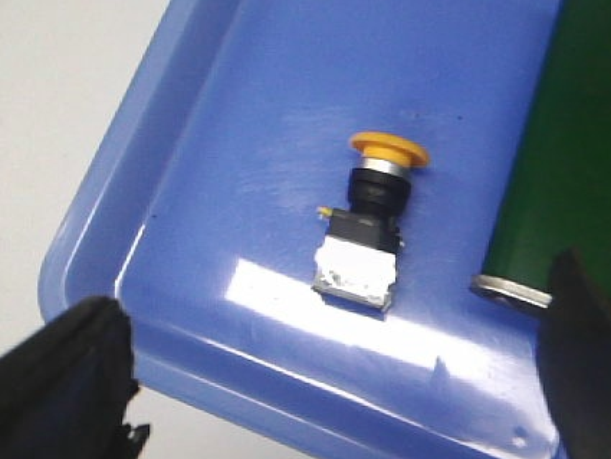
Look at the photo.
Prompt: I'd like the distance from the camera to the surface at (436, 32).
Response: 36.4cm

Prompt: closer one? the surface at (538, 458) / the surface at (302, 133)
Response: the surface at (538, 458)

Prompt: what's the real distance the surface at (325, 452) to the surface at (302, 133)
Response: 15.3cm

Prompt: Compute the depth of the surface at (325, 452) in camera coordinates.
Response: 29.4cm

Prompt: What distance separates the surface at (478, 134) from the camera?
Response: 34.6cm

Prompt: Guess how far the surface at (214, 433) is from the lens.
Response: 32.5cm

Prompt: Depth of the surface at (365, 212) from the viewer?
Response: 31.6cm

